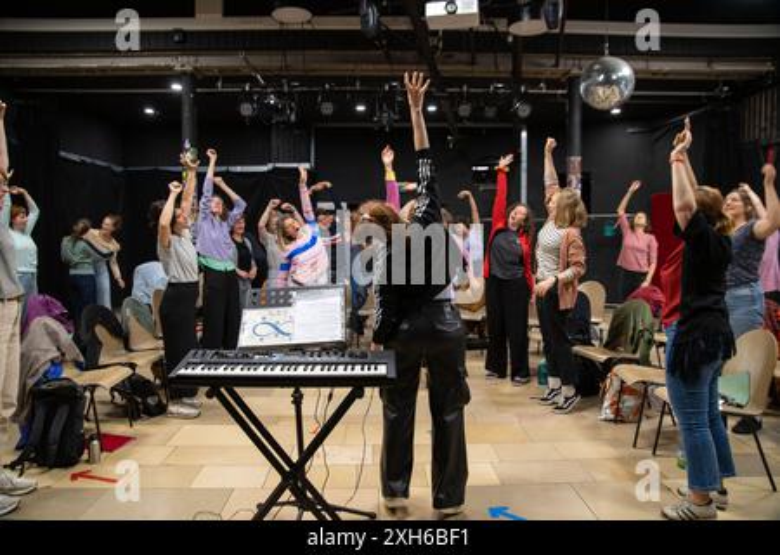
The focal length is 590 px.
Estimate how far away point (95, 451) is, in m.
3.584
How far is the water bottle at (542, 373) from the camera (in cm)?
542.2
